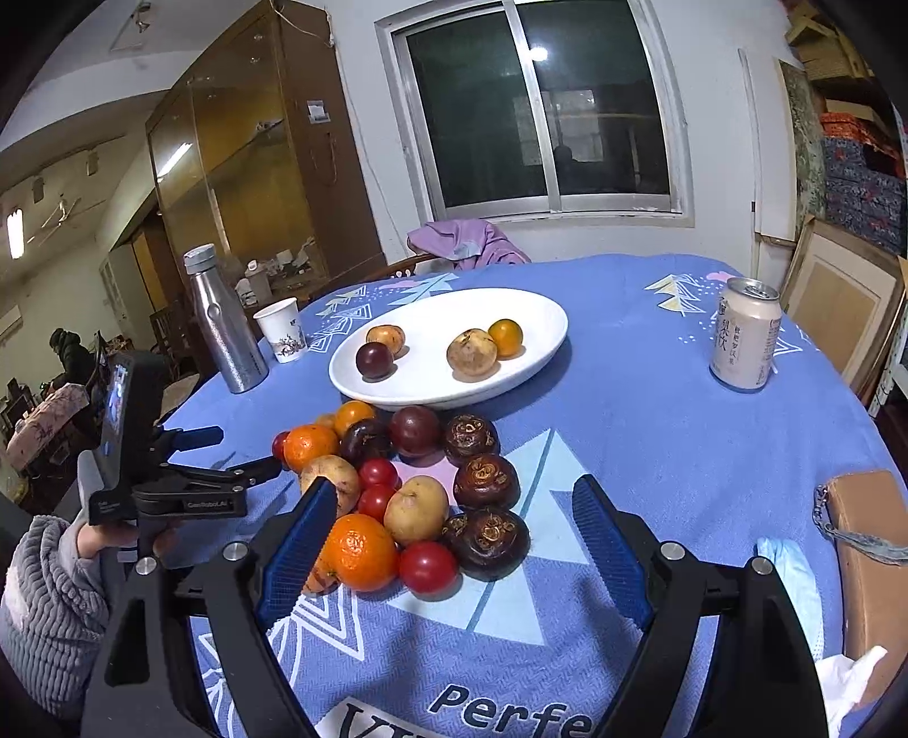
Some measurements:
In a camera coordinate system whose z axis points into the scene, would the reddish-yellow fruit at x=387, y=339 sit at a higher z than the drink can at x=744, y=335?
Yes.

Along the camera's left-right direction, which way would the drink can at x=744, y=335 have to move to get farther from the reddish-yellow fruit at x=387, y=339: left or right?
Right.

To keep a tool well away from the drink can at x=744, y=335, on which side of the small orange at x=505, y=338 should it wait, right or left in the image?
Left.

